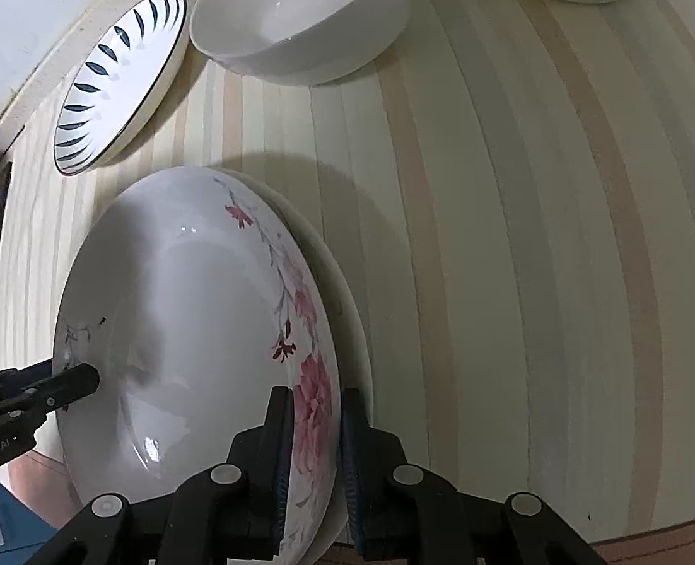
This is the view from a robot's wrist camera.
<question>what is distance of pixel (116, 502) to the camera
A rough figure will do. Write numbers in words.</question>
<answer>two inches</answer>
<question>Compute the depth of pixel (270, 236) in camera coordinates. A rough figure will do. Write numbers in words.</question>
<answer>five inches</answer>
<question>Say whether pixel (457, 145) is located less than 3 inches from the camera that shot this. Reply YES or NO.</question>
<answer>NO</answer>
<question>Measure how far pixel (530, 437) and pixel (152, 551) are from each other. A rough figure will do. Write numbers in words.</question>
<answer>five inches</answer>
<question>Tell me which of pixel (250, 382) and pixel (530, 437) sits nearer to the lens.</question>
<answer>pixel (530, 437)</answer>
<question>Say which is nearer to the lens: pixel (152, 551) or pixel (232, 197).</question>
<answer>pixel (152, 551)</answer>
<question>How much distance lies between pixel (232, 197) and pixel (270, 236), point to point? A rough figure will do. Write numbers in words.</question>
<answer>one inch</answer>
